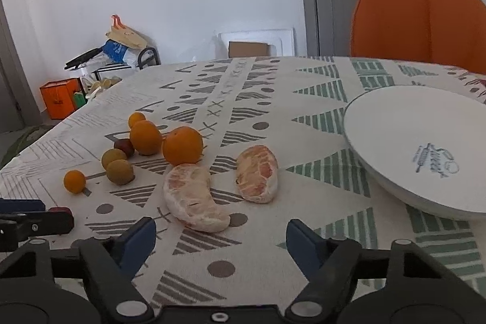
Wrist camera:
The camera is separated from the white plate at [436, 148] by 0.248 m.
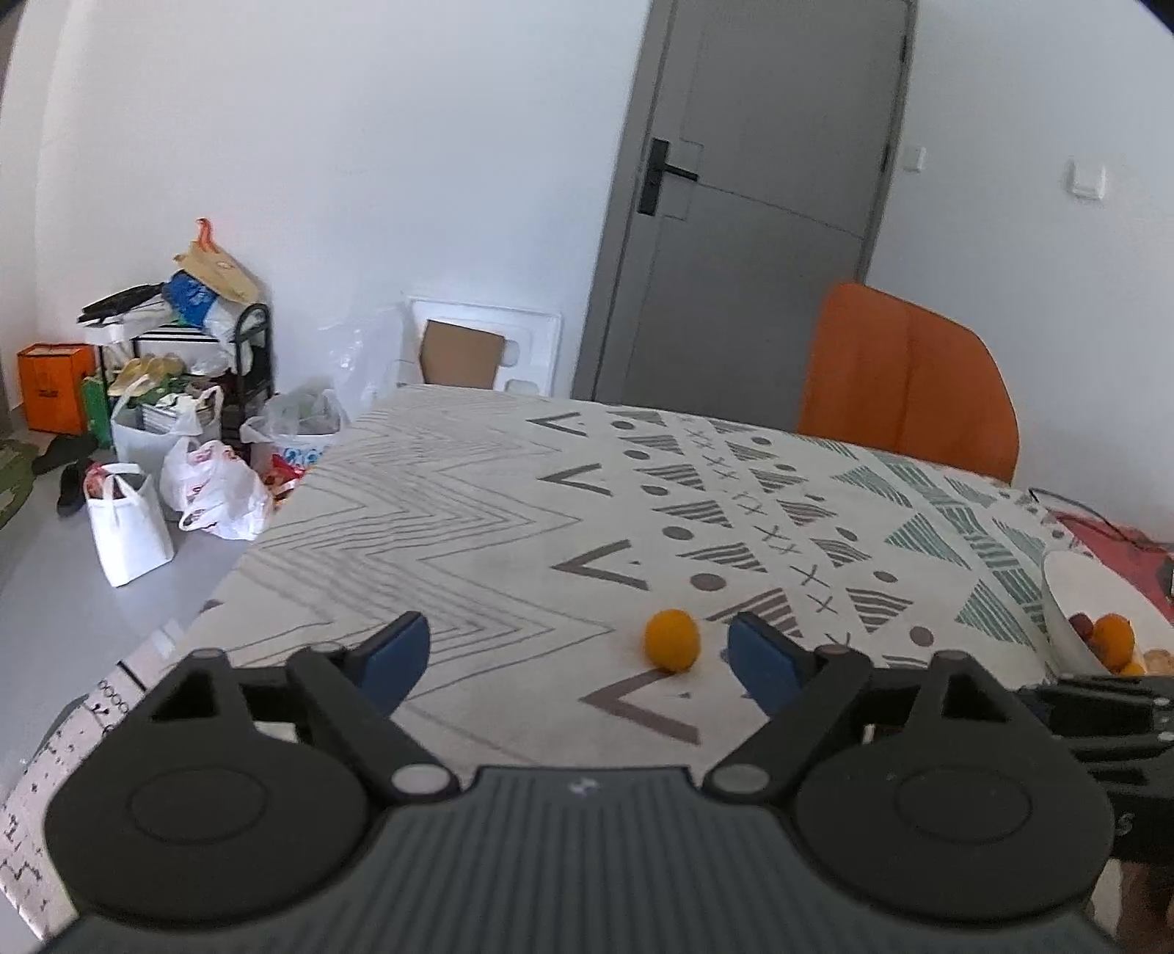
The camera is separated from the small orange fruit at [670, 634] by 0.210 m.
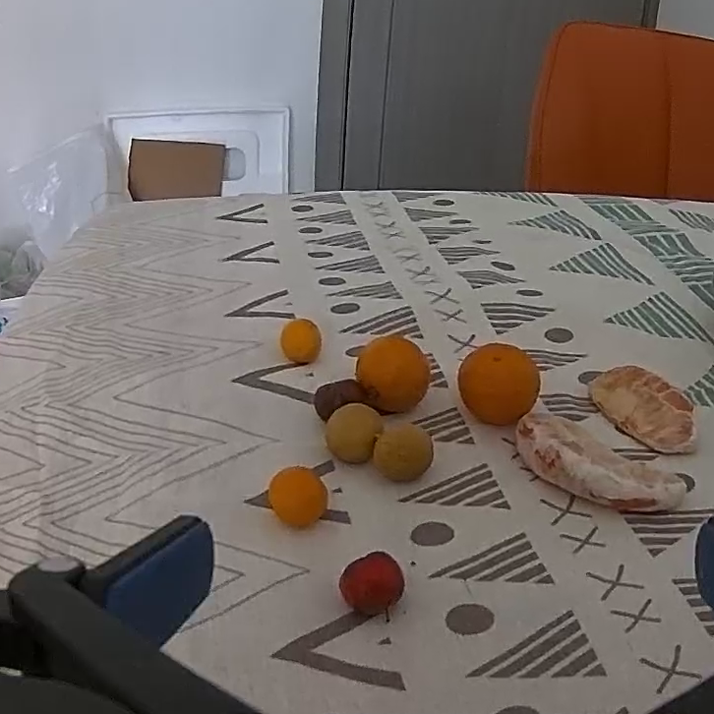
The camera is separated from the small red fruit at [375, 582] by 0.254 m.
